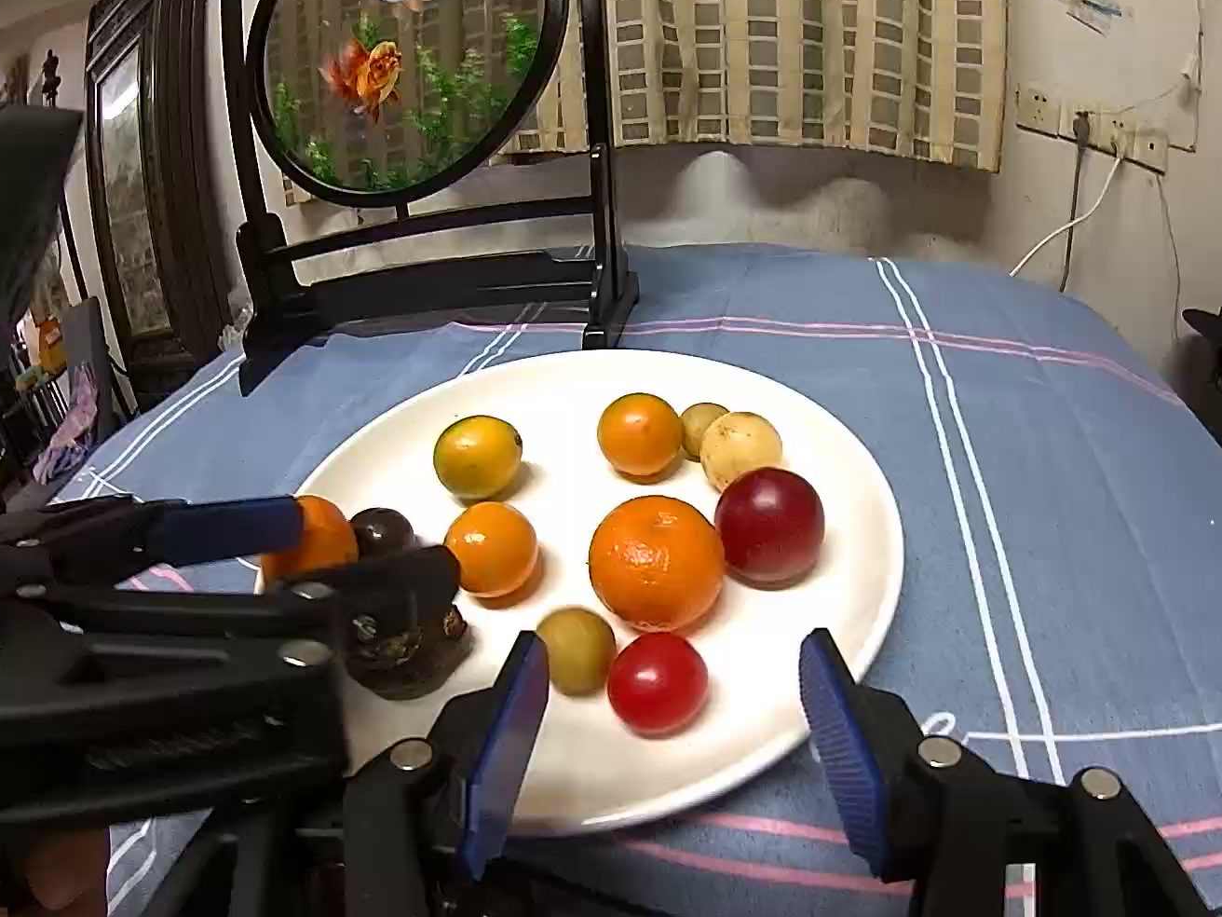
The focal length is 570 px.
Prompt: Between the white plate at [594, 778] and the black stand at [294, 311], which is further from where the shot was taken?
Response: The black stand

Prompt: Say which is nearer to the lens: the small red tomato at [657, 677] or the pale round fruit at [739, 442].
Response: The small red tomato

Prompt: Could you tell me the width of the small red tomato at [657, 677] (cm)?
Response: 3.0 cm

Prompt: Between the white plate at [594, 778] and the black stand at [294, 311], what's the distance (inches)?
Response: 20.7 in

